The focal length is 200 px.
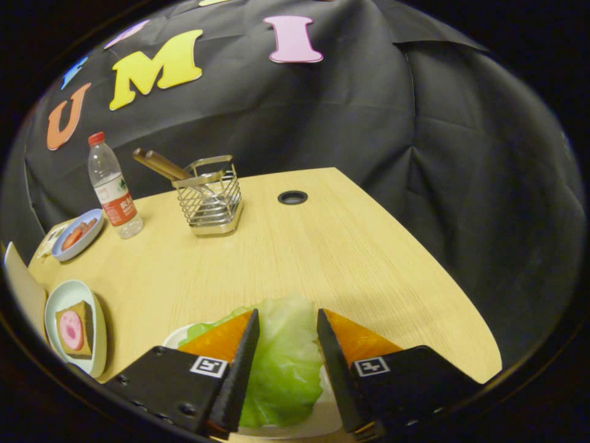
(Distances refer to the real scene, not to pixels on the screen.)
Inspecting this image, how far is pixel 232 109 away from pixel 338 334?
2.134 feet

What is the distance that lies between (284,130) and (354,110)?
255mm

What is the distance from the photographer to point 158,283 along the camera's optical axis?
0.20m

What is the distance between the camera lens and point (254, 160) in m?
0.61

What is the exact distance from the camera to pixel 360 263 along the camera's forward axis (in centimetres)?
21.2

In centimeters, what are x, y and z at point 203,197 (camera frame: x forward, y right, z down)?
(29.0, -14.6, -4.4)

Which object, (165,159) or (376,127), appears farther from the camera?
(376,127)

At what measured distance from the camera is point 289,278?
202 millimetres

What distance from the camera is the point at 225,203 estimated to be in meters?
0.30

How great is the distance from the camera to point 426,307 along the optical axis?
0.14 m

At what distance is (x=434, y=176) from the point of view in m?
0.54

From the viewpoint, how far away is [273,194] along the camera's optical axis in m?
0.41

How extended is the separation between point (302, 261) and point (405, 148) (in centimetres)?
68.2

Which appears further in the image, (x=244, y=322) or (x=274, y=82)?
(x=274, y=82)

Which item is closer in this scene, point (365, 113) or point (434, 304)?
point (434, 304)

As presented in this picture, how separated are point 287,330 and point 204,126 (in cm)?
63.3

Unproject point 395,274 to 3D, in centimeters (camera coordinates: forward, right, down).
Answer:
(18.8, 10.9, 6.5)
